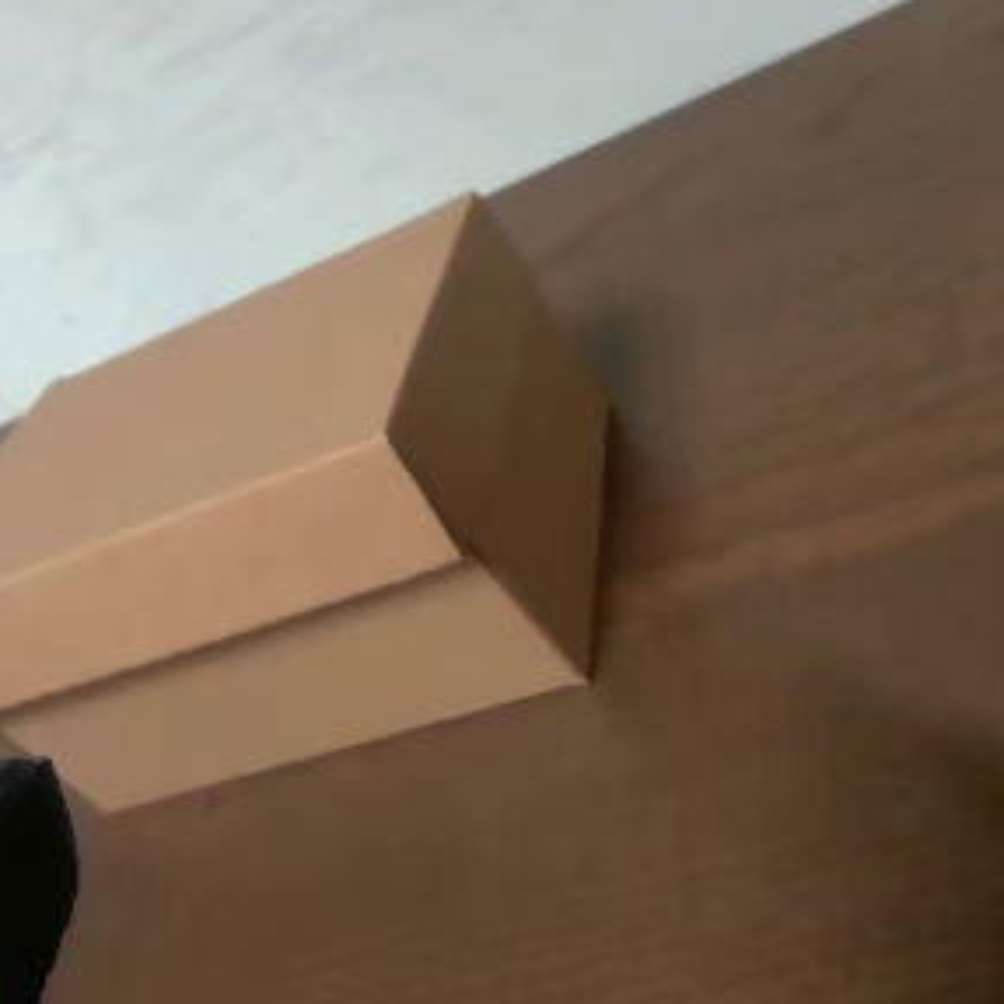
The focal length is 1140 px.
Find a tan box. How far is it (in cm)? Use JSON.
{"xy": [250, 568], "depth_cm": 29.4}
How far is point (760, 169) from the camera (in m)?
0.501
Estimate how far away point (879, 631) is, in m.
0.292
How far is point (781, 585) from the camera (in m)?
0.319
